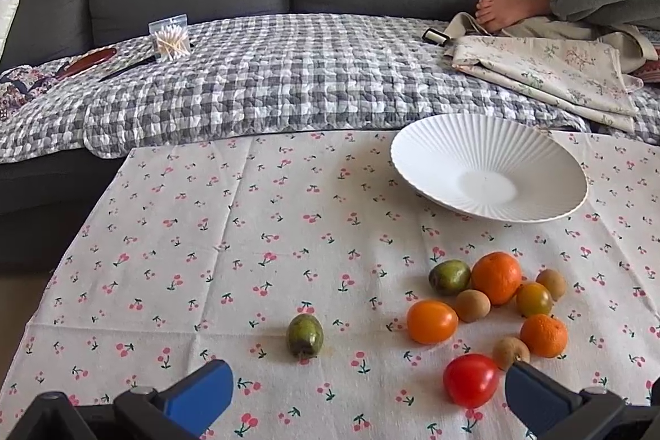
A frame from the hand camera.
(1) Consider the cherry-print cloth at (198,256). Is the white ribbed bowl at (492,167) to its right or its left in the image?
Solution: right
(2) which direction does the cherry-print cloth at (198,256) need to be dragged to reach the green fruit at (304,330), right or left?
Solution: right
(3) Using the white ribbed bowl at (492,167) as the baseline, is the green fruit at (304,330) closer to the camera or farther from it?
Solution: closer
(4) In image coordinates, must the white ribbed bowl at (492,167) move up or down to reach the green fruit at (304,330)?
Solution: down
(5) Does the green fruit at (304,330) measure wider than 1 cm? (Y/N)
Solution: Y
